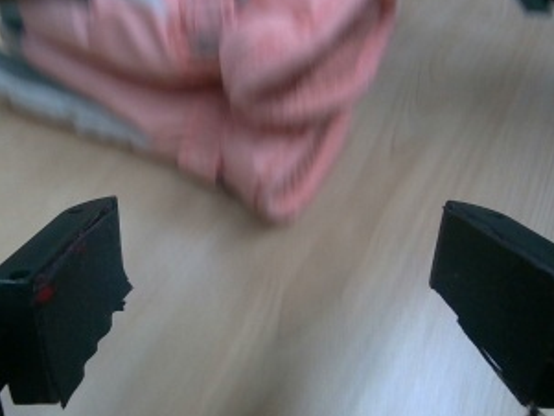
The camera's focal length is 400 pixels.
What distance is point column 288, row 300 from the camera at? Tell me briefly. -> Maybe 18.2 centimeters.
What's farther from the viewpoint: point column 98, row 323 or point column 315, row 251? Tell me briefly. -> Farther: point column 315, row 251
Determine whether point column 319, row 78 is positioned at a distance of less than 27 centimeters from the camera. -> yes
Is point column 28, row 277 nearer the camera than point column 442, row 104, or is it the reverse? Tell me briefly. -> That's point column 28, row 277.
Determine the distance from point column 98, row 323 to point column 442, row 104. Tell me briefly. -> ~25.9 centimeters
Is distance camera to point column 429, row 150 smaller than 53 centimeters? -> yes
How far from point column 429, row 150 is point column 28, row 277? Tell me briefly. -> 23.2 centimeters or so.
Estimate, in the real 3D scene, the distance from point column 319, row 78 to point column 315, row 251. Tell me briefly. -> Roughly 8.1 centimeters in a straight line.
